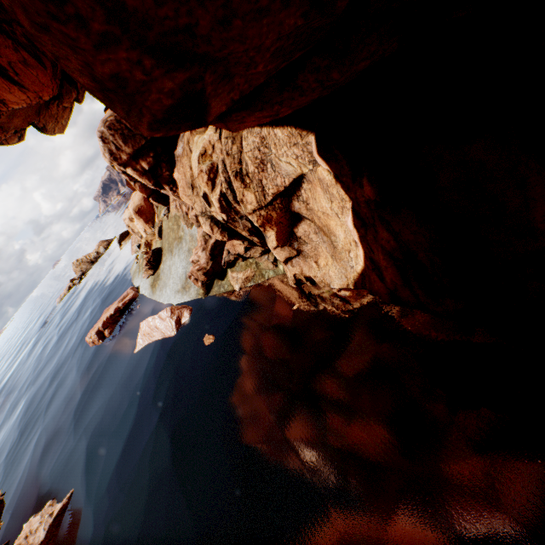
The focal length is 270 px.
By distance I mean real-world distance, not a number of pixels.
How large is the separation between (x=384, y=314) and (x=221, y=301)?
6118 mm

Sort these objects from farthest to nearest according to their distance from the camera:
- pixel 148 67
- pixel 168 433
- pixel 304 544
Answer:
pixel 168 433 > pixel 304 544 > pixel 148 67

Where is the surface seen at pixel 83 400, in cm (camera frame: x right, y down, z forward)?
(-964, 652, 1386)

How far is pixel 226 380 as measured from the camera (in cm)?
736

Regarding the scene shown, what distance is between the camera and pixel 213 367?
26.5 feet

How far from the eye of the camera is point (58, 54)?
7.06ft

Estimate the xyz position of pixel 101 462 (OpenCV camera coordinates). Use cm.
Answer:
(-580, 647, 926)

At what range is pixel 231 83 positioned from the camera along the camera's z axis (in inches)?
101

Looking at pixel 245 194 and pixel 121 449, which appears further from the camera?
pixel 121 449

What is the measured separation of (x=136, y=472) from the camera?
7723mm

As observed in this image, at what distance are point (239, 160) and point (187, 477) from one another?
7.41 meters

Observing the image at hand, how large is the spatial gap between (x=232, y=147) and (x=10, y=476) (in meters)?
21.3

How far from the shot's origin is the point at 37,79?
14.9 m

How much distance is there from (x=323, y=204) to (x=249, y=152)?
1.92 m

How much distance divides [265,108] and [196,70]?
1.55 m

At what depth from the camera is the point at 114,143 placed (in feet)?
28.0

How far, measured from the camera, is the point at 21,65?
14.4 m

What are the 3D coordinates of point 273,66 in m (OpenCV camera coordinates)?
(0.01, -1.92, 2.54)

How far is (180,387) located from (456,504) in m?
7.41

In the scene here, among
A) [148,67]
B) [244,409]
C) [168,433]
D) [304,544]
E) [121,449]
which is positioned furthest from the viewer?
[121,449]

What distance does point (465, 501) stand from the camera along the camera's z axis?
10.6 feet

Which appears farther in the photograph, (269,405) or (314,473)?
(269,405)

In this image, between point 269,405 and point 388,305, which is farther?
point 269,405
